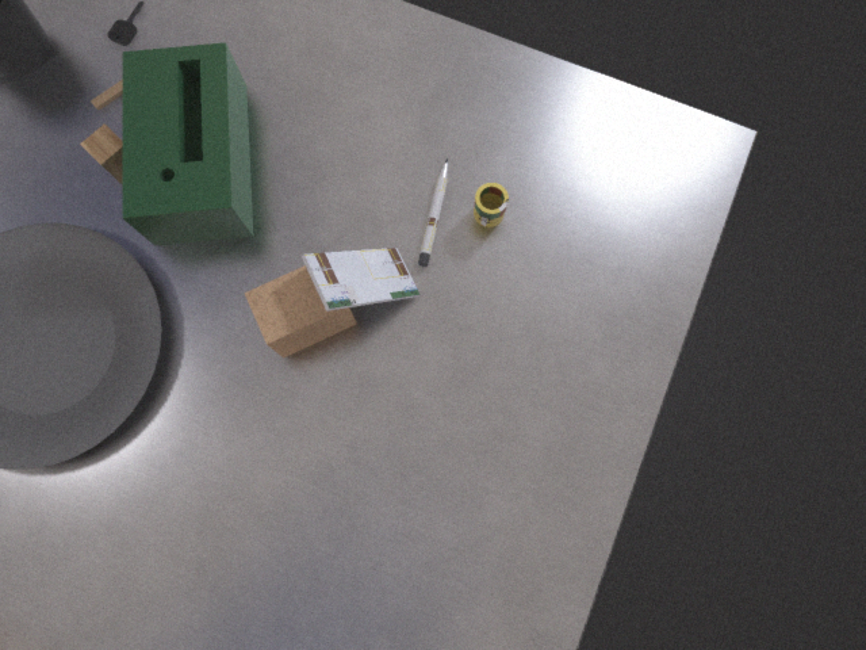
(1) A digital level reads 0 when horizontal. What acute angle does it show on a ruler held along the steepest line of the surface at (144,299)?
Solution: Approximately 18°.
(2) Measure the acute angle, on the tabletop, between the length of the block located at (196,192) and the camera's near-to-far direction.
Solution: Approximately 6°.
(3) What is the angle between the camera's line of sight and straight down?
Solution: Approximately 13°.
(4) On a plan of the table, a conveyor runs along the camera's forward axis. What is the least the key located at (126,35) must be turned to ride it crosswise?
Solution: Approximately 64°.
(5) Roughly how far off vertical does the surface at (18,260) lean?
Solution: Approximately 72°.
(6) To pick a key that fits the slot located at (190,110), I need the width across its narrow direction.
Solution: Approximately 2 cm.
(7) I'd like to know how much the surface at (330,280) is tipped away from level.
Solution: Approximately 46°.
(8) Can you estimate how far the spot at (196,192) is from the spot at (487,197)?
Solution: Approximately 27 cm.
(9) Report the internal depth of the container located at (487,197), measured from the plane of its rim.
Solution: Approximately 3 cm.
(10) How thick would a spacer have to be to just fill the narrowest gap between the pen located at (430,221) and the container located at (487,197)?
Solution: Approximately 3 cm.
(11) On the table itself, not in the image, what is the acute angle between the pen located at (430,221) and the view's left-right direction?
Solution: Approximately 78°.
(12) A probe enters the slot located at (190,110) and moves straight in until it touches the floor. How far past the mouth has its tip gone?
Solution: Approximately 4 cm.
